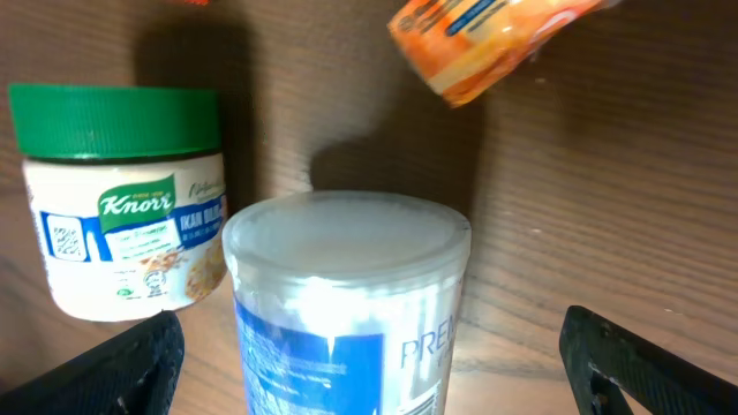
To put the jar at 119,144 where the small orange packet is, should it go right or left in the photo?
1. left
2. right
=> 2
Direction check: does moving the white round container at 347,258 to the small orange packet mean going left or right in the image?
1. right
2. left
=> 1
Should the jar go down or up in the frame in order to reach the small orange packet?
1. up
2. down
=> 1
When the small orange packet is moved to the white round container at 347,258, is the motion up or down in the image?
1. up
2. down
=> 2
